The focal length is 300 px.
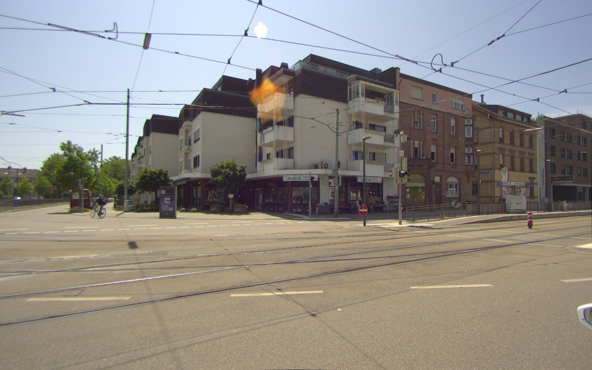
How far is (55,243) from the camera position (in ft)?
30.0

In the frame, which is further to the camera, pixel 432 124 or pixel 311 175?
pixel 432 124

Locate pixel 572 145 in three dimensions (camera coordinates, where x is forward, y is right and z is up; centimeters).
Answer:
(5829, 5259, 763)

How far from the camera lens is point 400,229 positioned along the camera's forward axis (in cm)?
1341

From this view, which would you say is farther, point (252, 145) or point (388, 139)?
point (252, 145)

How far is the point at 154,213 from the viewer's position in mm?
24126

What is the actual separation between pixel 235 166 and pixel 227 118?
26.2 ft

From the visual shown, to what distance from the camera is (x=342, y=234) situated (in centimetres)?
1157

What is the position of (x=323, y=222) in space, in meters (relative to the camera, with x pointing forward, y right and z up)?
(17.22, 1.45, -1.94)

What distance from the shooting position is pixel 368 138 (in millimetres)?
28197

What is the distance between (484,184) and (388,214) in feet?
85.2

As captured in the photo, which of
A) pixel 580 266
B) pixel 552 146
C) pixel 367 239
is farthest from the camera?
pixel 552 146

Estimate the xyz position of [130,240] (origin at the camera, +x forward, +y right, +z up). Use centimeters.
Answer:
(981, -543, -167)

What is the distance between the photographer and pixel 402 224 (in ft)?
52.1

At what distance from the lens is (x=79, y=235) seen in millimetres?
11108

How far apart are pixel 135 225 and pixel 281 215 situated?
35.2ft

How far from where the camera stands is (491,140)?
4317cm

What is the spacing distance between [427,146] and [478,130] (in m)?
15.2

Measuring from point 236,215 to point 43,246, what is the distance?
14885mm

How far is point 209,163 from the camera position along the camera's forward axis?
3219 centimetres

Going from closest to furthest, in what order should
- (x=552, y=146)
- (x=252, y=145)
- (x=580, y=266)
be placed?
(x=580, y=266) < (x=252, y=145) < (x=552, y=146)

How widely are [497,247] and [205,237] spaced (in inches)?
368

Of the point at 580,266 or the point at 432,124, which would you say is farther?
the point at 432,124
